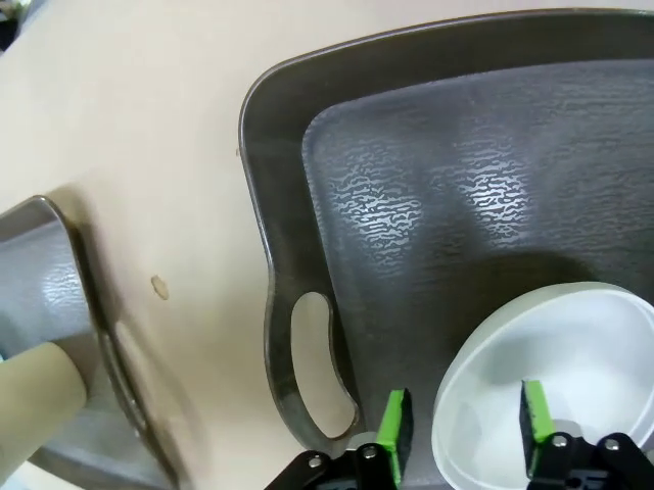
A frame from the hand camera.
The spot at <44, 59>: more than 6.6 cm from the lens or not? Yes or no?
yes
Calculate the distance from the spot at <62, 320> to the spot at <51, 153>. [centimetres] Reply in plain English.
9.1 cm or so.
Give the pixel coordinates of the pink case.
I can't find the pink case in this picture.
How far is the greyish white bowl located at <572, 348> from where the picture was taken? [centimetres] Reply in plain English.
Somewhere near 12.0 cm.
